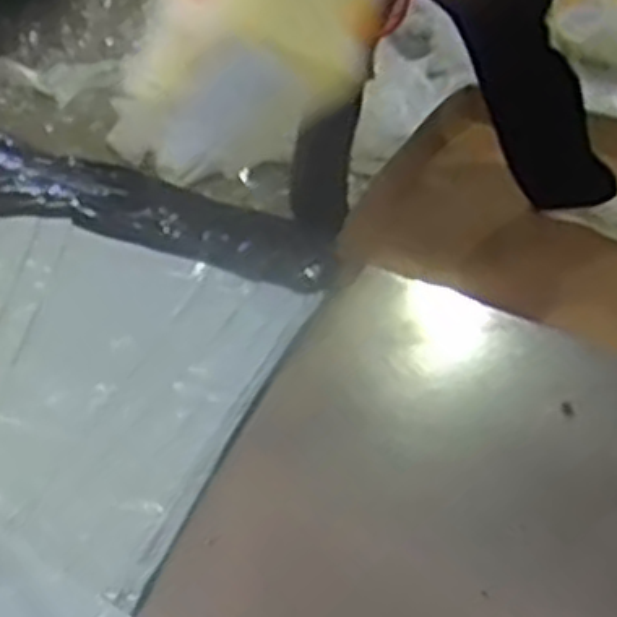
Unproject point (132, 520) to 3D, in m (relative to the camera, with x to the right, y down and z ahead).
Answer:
(-0.135, 0.162, 0.785)

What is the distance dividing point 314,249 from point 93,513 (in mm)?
361

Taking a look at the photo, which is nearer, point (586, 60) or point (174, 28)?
point (174, 28)

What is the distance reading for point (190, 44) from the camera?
970 mm

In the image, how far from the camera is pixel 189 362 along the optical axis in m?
0.955

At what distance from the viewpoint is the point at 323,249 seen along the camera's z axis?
1.029 m

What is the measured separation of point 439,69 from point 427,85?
0.245ft

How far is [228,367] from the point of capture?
0.936 meters

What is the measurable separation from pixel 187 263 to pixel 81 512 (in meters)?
0.291

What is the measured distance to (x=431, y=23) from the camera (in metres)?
2.523

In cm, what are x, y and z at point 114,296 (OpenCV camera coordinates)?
(-18.1, -1.1, 96.2)

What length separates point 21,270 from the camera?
992 mm

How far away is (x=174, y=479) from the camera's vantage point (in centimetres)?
81.8

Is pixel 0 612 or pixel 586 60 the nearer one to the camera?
pixel 0 612

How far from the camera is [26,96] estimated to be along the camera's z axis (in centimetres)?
279.3

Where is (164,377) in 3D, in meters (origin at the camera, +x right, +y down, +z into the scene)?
(-0.131, 0.063, 0.936)

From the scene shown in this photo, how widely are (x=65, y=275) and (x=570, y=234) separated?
5.343ft

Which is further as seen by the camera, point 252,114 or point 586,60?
point 586,60

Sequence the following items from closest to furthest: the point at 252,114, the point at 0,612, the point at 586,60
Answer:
1. the point at 0,612
2. the point at 252,114
3. the point at 586,60

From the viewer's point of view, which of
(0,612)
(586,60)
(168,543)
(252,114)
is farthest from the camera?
(586,60)

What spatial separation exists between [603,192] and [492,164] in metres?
0.239

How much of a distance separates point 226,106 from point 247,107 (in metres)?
0.023

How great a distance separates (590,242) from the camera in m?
2.387
